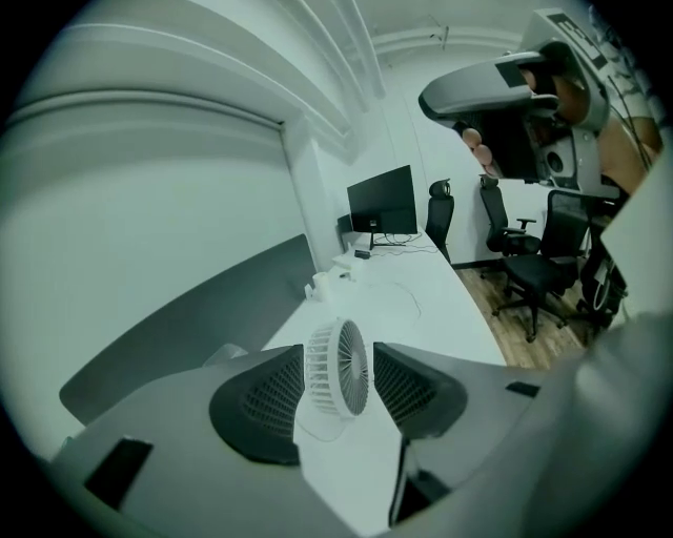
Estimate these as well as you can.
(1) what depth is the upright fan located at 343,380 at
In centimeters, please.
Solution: 14.2 centimeters
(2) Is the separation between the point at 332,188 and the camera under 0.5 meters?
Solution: Nope
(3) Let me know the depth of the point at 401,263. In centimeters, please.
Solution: 74.8 centimeters
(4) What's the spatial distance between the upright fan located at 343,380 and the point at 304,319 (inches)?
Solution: 15.5 inches
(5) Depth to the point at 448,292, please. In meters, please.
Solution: 0.450 meters
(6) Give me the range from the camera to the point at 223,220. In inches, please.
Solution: 22.0 inches
